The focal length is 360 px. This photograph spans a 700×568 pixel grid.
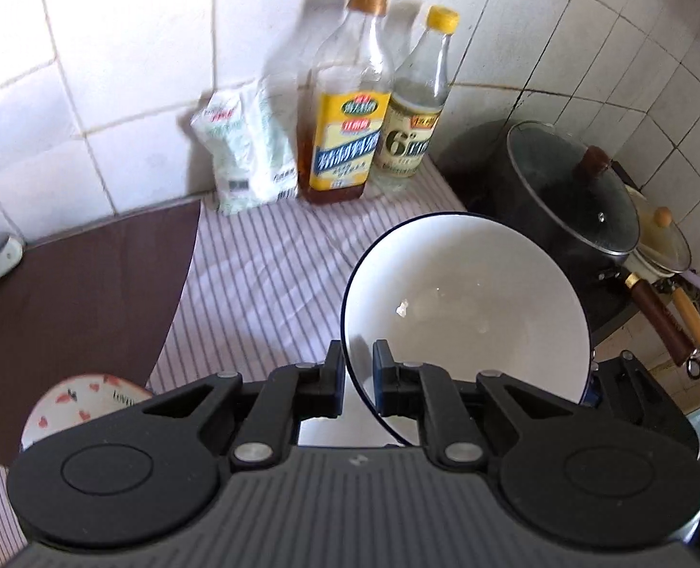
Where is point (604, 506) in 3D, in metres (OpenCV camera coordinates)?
(0.042, 0.038, 0.040)

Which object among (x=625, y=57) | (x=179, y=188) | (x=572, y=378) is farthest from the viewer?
(x=625, y=57)

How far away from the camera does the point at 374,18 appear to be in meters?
0.256

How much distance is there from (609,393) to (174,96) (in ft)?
1.398

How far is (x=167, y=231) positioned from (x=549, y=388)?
1.344 feet

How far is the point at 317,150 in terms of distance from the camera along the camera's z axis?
0.365 m

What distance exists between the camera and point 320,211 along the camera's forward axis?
0.437m

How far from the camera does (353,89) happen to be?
30.9cm

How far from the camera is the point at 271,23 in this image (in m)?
0.268

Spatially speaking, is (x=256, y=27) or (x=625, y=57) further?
(x=625, y=57)

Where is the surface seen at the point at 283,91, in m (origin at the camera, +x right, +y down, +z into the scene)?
(-0.073, -0.207, 0.344)

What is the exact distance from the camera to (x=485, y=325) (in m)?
0.184

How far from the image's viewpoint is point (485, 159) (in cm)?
60.8

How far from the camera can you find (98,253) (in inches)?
13.94

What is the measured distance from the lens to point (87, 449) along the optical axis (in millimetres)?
53

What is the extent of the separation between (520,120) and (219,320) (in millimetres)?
576

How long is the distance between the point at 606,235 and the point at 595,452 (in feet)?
1.427

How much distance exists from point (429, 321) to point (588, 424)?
121 millimetres

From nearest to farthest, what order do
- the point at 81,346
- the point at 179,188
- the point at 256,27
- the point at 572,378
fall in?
the point at 572,378, the point at 256,27, the point at 81,346, the point at 179,188

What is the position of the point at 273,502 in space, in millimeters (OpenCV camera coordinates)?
(-13, 36, 50)

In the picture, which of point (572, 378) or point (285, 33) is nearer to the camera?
point (572, 378)

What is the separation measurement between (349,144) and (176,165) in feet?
0.669

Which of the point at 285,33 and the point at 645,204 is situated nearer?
the point at 285,33
